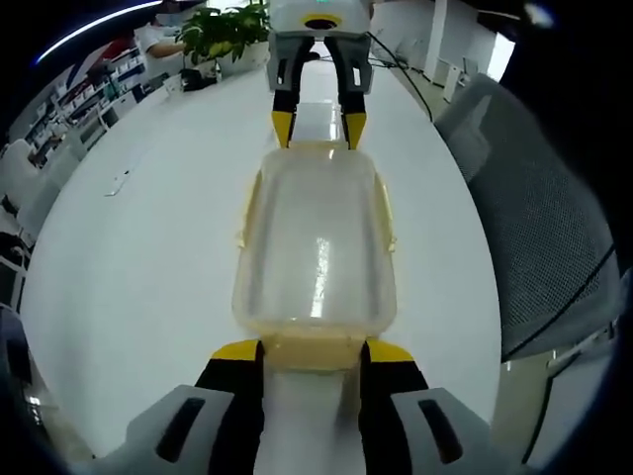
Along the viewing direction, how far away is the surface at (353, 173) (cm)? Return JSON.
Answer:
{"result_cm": 20.5}
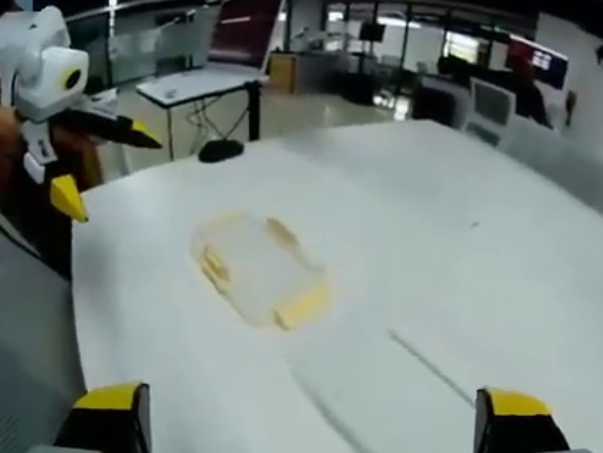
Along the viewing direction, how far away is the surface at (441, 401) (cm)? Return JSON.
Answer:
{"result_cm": 22.0}
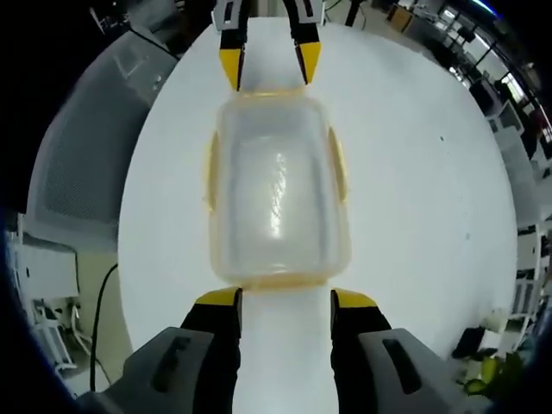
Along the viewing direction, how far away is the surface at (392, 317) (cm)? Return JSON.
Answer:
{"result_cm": 18.4}
